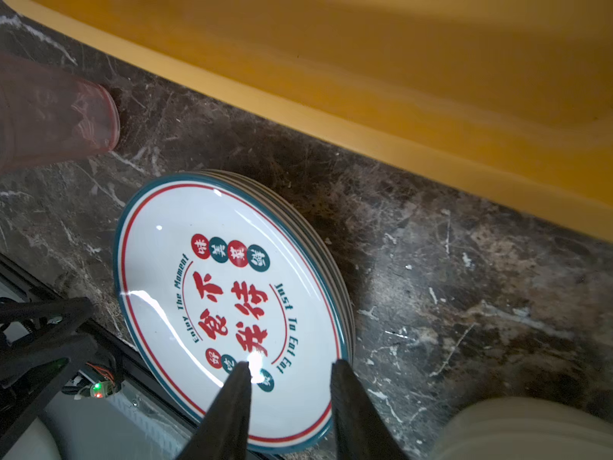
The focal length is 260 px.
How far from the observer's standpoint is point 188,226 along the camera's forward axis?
179 millimetres

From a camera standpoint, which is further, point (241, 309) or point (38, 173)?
point (38, 173)

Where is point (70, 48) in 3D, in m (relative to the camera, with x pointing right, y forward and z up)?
(-0.210, 0.216, 0.152)

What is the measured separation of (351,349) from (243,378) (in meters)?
0.089

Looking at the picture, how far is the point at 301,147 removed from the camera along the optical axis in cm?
16.5

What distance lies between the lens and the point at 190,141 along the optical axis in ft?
0.640

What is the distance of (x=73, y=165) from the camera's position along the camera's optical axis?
257 millimetres

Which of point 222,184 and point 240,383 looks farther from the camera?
point 222,184

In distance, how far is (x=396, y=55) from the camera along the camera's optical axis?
13.0 centimetres

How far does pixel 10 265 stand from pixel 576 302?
66.1 centimetres

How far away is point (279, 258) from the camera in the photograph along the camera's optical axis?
0.156 metres

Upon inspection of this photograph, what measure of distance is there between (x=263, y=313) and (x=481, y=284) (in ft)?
0.438

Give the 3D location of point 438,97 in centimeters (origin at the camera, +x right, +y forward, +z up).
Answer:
(6.3, 12.7, 6.0)

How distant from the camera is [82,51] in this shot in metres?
0.212

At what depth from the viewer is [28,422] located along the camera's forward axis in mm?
153

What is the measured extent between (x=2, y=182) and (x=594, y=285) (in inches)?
23.37

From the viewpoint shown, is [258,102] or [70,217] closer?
[258,102]
